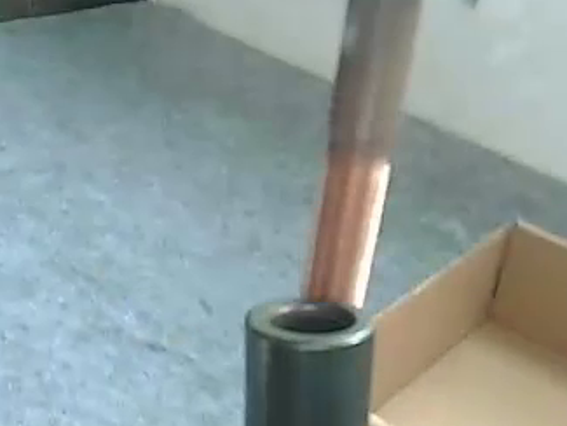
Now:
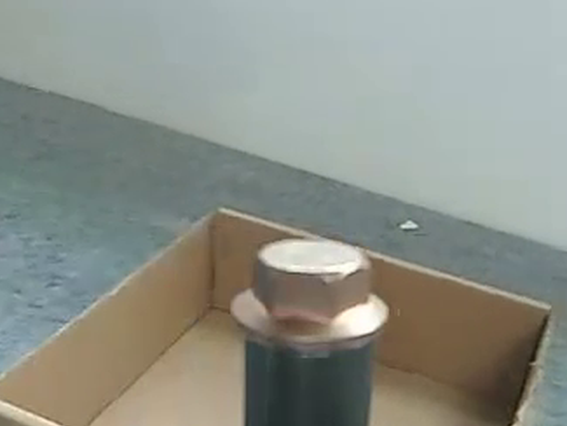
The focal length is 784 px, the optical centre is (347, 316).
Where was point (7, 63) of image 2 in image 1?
[309, 54]
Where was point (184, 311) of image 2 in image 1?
[465, 317]
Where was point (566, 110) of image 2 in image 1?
out of view
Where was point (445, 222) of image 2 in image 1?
out of view
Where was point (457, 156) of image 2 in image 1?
out of view
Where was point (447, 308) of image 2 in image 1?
out of view
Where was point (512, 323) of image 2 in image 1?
out of view
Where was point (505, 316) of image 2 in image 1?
out of view
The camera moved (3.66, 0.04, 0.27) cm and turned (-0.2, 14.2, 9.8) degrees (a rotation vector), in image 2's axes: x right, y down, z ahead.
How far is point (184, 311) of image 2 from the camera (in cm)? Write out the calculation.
Match in image 1: (465, 317)
Lens distortion: small
Corrected for the turn = (465, 317) rotated by (0.2, -14.2, -9.8) degrees = (269, 311)
Shift in x = 269 - 184 = 85 px
Pixels from centre = 269 - 347 = -78 px
Depth = (focal length × move right - pixels from centre × move ahead) / shift = (784 × 3.66 - (-78) × 0.27) / 85 = (2869.44 - (-21.06)) / 85 = 2890.5 / 85 = 34.0 cm
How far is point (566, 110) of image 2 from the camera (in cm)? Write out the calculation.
Match in image 1: out of view, so can't triangulate
Depth by eye ≈ 42.7 cm
